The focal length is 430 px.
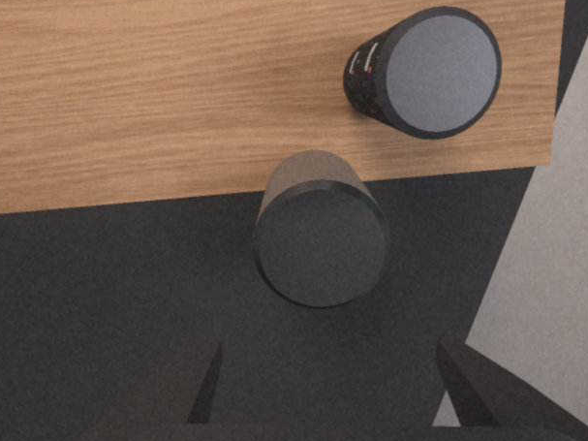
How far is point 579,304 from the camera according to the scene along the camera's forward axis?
1119mm

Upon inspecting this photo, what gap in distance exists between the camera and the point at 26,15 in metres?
0.289

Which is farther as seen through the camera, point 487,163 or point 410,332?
point 410,332

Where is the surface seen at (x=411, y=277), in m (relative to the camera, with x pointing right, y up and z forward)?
(0.096, -0.047, 0.349)

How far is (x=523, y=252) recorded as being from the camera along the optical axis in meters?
1.074

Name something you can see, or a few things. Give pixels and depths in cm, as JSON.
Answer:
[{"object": "can", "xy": [320, 233], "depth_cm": 22.0}]

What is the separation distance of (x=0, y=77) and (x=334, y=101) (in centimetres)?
23.7

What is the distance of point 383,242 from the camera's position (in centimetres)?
22.2

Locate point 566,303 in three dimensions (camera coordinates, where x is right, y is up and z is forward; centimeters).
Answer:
(71.8, -22.0, 111.8)

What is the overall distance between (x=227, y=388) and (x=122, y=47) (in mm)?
290

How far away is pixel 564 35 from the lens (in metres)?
0.292

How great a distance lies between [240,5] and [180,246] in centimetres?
18.3

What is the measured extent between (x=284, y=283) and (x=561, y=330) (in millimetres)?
1196

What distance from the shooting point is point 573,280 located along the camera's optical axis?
109.8 centimetres

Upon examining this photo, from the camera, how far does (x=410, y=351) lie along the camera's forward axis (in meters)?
0.371

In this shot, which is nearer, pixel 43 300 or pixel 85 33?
pixel 85 33

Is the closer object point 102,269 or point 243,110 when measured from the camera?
point 243,110

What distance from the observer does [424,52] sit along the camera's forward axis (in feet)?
0.561
